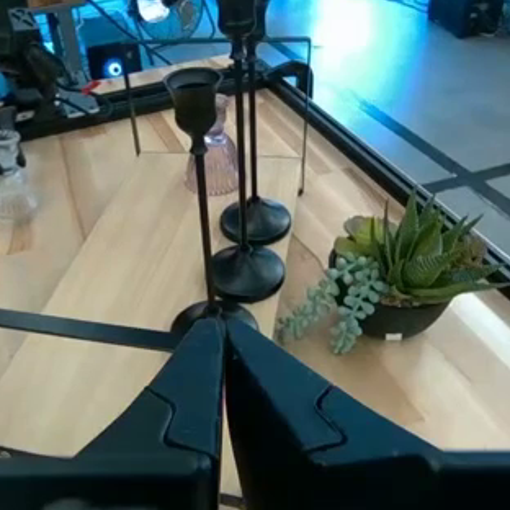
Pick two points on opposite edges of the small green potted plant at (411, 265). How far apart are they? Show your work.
True span ~ 15.3 cm
Endpoints: (295, 309), (480, 240)
Span in pixels = sqrt((480 - 295)**2 + (309 - 240)**2) = 197 px
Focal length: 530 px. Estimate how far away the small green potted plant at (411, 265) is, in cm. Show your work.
Distance from the camera = focal length * true span / span in pixels = 530 * 15.3 / 197 = 41.2 cm
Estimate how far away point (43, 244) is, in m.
0.607
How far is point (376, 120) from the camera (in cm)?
252.2
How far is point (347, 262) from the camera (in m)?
0.429
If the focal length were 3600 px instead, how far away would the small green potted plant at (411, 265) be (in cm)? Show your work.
Distance from the camera = focal length * true span / span in pixels = 3600 * 15.3 / 197 = 279.6 cm
